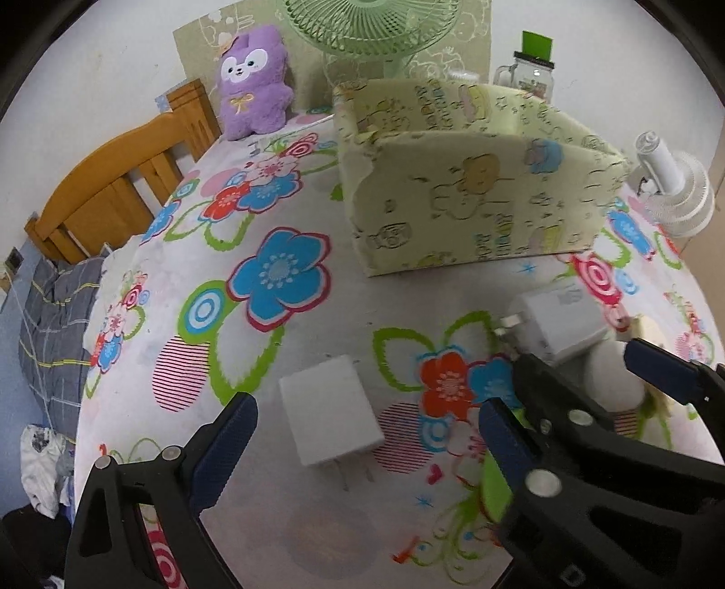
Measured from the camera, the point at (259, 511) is 11.5 cm away.
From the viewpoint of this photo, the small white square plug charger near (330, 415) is 11.8 cm away.
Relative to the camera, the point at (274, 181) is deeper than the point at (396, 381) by 12.3 cm.
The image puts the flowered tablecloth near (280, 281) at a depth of 19.3 cm.
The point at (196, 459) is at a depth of 6.4 cm.
